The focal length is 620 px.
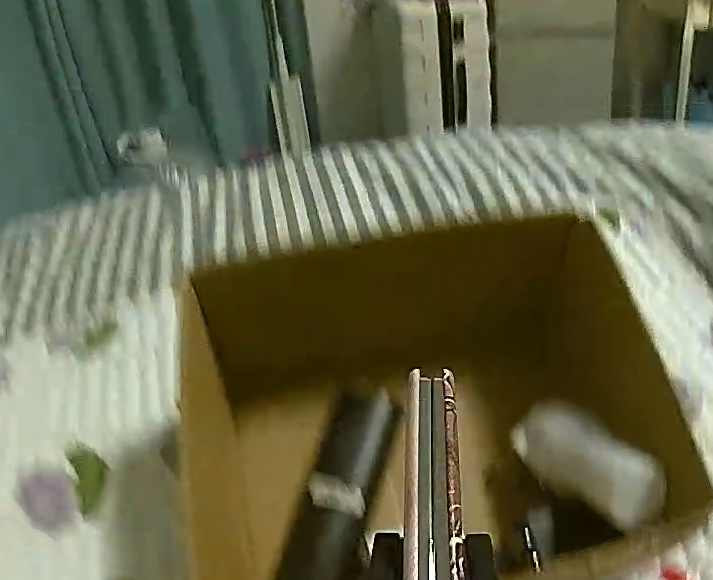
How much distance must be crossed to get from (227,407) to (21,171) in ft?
5.544

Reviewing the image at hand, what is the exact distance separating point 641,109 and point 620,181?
1.868m

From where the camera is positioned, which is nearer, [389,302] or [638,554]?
[638,554]

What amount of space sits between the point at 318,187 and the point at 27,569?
0.397m

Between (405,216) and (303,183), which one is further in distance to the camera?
(303,183)

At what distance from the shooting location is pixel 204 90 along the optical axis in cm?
209.7

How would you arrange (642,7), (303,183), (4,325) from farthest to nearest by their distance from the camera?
(642,7)
(303,183)
(4,325)

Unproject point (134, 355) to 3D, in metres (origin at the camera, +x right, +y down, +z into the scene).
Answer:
(-0.161, 0.043, 0.427)

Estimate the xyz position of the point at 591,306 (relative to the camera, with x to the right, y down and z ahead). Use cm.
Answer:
(12.9, 0.7, 32.5)

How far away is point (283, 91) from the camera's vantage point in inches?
85.19

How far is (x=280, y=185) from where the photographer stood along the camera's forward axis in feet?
1.895

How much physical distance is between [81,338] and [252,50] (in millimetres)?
1879

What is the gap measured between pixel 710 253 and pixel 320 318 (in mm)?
302

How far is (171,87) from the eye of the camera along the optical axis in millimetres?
2082

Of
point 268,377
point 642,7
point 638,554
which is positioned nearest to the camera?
point 638,554

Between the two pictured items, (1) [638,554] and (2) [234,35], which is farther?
(2) [234,35]

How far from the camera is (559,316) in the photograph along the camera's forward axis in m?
0.368

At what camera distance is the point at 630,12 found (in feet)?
6.184

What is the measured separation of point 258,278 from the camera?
32.7 centimetres

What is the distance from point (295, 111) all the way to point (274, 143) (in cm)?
15.9

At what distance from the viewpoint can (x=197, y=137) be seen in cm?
217.9

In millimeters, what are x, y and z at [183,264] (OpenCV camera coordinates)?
(-144, -24, 502)

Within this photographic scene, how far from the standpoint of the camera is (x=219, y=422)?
1.064ft
